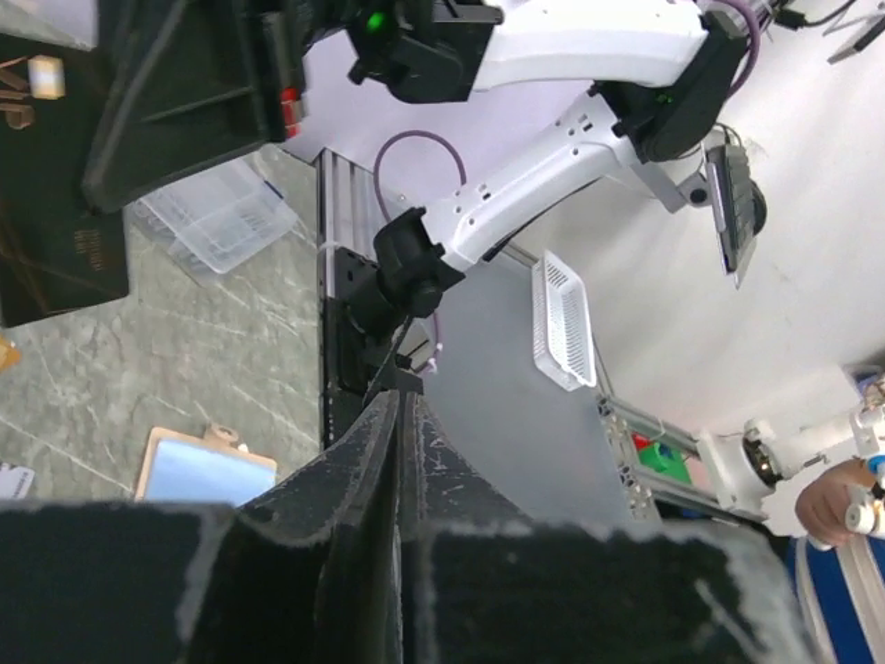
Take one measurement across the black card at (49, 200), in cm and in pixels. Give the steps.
Real span ~ 8.4 cm
Endpoints: (31, 39), (63, 311)
Apparent span = sqrt((63 - 31)**2 + (311 - 39)**2) = 274 px
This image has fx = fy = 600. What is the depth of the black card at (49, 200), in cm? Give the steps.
Depth = focal length * real span / apparent span = 600 * 8.4 / 274 = 18.4 cm
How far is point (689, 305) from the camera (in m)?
1.65
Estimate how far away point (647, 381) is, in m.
2.02
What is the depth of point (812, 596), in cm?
84.0
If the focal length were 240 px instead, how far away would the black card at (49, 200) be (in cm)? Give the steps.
Depth = focal length * real span / apparent span = 240 * 8.4 / 274 = 7.4 cm
